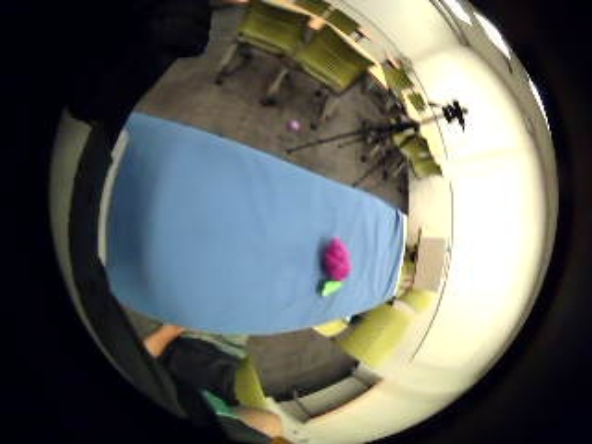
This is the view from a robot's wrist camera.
The camera sees pixel (x=246, y=332) at a depth of 26cm.
The depth of pixel (x=265, y=224) is 29cm.
The direct distance between pixel (x=193, y=278) and pixel (x=206, y=259) works out to 5cm.
When pixel (x=283, y=113) and pixel (x=224, y=222) are compared by distance to the camera, the closer is pixel (x=224, y=222).
Comparing pixel (x=343, y=258) with pixel (x=206, y=259), the nearer to the camera is pixel (x=206, y=259).
